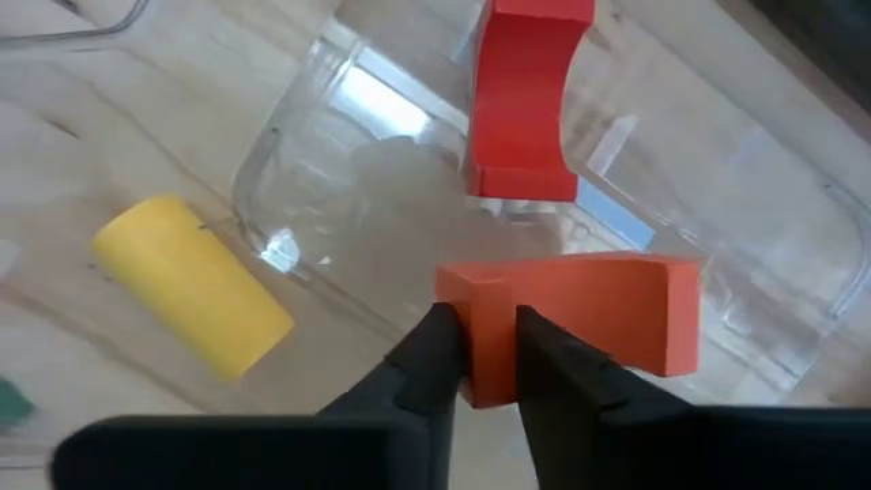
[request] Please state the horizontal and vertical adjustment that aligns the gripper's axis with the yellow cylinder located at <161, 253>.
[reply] left: 98 mm, then up: 6 mm
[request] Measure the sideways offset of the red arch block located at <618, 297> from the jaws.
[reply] right: 37 mm
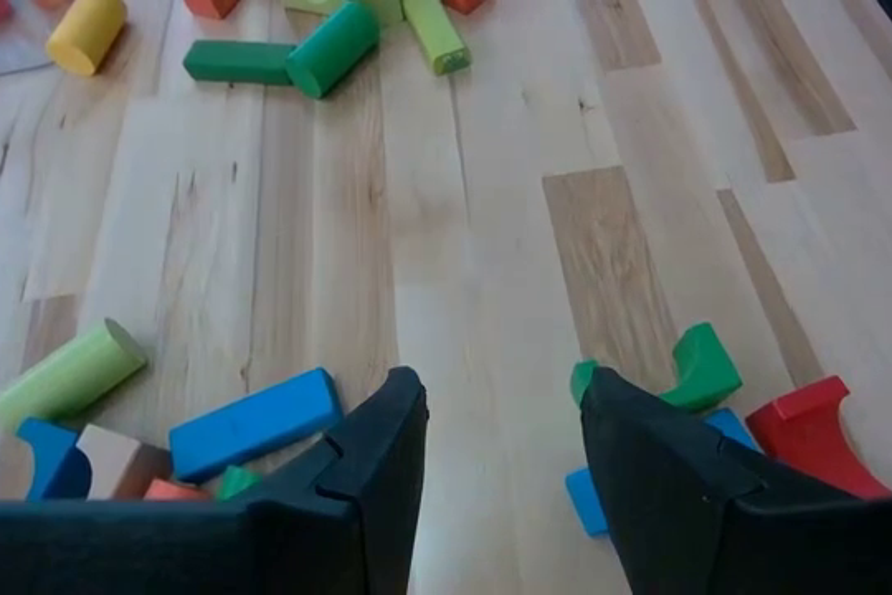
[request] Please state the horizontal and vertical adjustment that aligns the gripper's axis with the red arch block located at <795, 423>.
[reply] right: 125 mm, then down: 61 mm
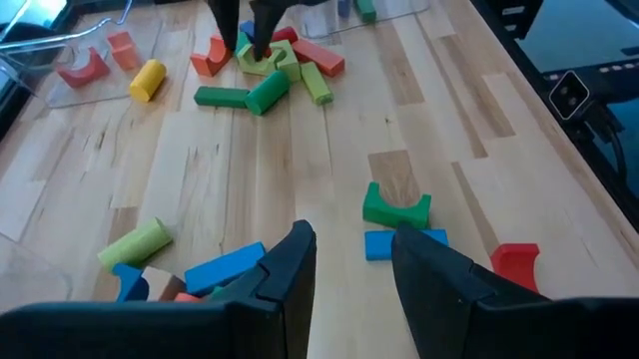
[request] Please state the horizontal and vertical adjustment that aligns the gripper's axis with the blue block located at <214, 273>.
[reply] left: 111 mm, then down: 126 mm
